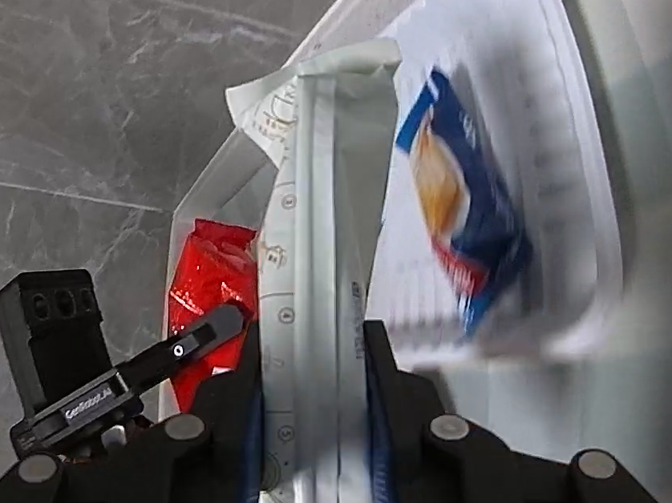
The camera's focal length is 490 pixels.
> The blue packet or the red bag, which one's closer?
blue packet
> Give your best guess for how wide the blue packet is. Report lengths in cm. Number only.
3.9
